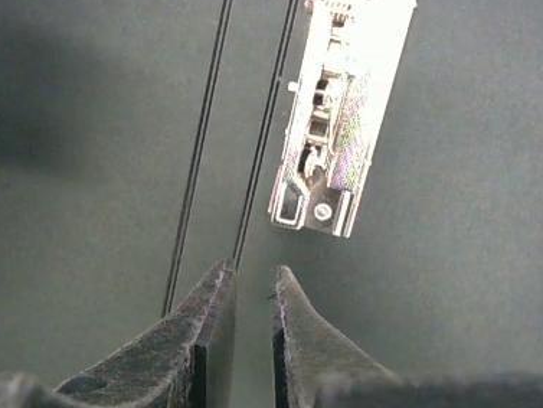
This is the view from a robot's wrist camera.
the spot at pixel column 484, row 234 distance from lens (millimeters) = 180
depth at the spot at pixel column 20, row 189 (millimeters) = 190
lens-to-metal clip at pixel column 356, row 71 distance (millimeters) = 168
